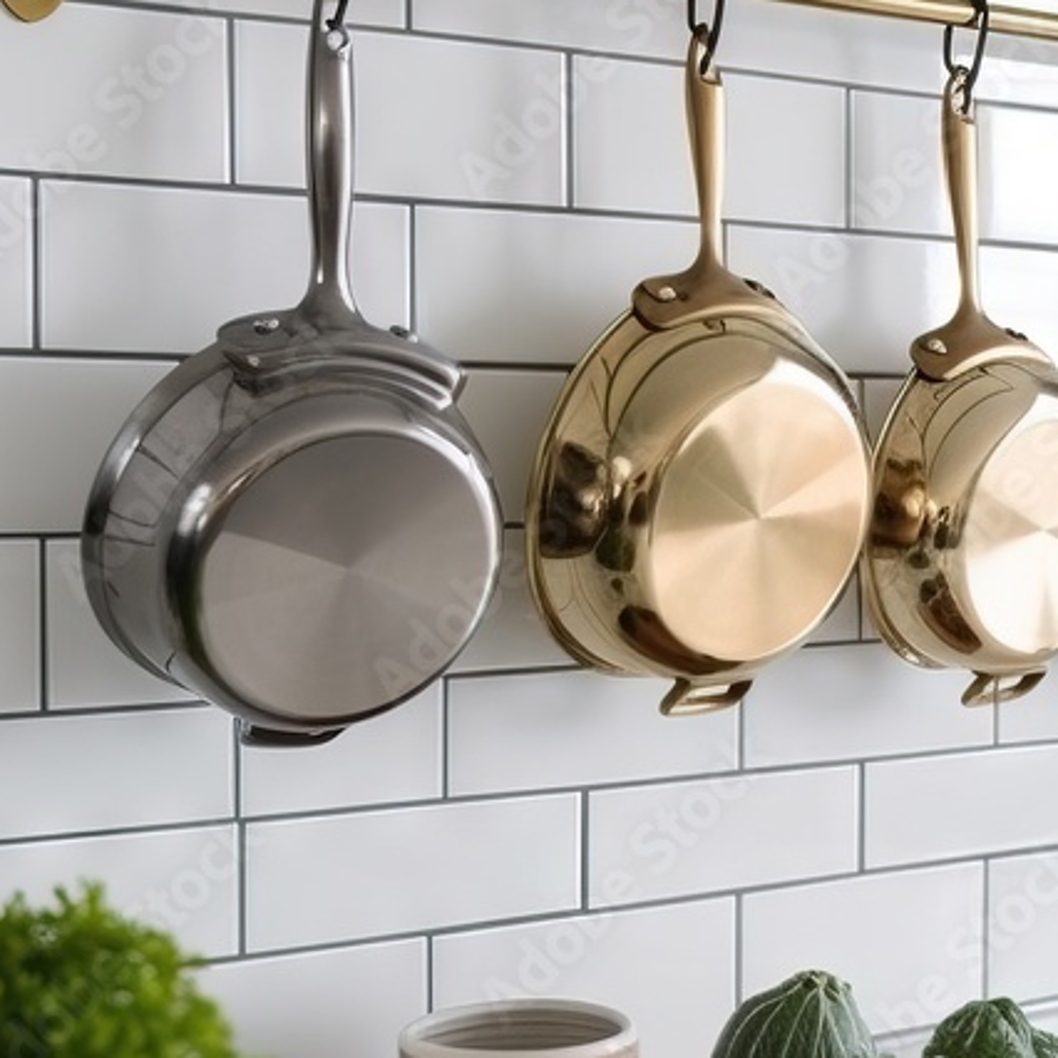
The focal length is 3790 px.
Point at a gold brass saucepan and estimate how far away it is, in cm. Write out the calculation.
Pixel: (696, 473)
Endpoints: (674, 711), (711, 33)
Span in pixels = sqrt((711 - 674)**2 + (711 - 33)**2) = 679 px
Actual span ~ 32.3 cm
Distance from the camera = focal length * actual span / span in pixels = 3790 * 32.3 / 679 = 180.3 cm
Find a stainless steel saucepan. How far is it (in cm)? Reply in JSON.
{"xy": [299, 492], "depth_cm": 165.2}
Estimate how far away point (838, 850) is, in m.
1.949
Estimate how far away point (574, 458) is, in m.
1.786
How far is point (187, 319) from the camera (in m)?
1.719
